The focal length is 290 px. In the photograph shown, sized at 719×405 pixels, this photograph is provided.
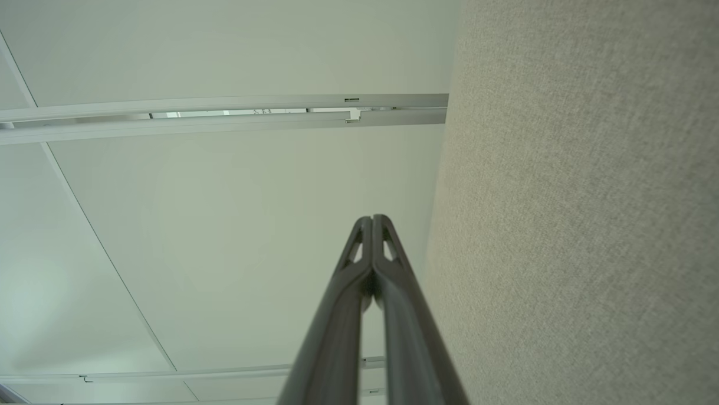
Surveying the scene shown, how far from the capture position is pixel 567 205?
0.157 meters

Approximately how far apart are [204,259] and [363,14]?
75.0 cm

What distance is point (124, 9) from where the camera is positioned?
55.8 cm

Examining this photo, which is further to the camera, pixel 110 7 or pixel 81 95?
pixel 81 95

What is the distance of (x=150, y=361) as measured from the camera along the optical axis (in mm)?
1027

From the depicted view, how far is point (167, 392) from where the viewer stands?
44.39 inches

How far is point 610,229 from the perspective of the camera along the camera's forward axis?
13.1cm

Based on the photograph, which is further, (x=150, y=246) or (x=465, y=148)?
(x=150, y=246)

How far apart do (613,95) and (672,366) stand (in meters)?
0.115

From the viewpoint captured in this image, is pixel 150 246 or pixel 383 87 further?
pixel 150 246

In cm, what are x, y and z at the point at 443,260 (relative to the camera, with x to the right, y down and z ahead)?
(11.0, 7.5, 37.3)

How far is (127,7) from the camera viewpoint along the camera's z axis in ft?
1.824

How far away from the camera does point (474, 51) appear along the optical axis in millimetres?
271

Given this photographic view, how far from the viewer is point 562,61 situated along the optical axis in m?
0.156

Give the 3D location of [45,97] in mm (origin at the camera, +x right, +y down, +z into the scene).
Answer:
(-725, -242, 640)

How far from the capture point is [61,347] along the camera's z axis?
975mm

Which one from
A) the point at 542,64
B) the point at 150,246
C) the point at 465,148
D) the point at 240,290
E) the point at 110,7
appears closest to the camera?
the point at 542,64

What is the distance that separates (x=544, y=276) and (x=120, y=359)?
137.9 centimetres

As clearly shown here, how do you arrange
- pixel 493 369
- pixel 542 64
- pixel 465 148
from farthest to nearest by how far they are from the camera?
pixel 465 148 → pixel 493 369 → pixel 542 64

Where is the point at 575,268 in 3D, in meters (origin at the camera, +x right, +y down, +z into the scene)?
(0.118, 0.036, 0.153)

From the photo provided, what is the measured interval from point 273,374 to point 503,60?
120.2cm

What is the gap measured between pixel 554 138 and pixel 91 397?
1751 millimetres

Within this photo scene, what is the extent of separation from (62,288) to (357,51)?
42.81 inches
